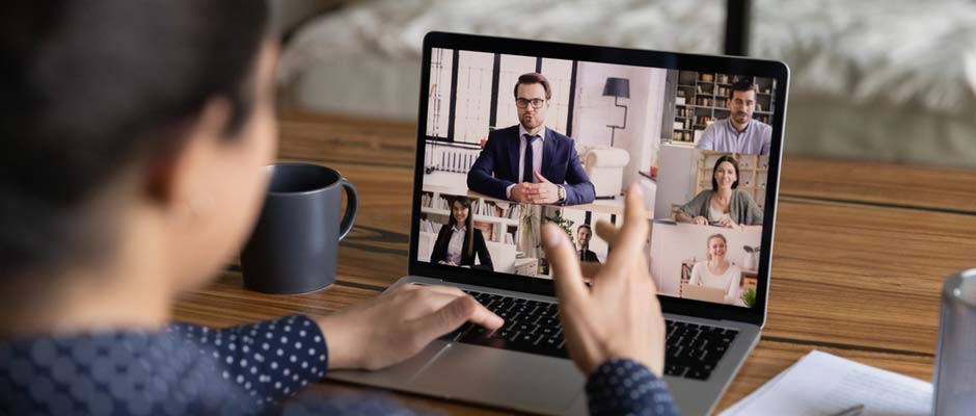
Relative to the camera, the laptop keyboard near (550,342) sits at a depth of 4.2 feet.
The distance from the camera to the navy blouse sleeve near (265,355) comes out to 4.0 feet.
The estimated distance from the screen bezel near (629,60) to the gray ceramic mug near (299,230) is 1.0 feet.
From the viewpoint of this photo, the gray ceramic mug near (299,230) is 4.5 feet away.
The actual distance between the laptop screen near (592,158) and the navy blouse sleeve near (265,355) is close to 1.0 feet.
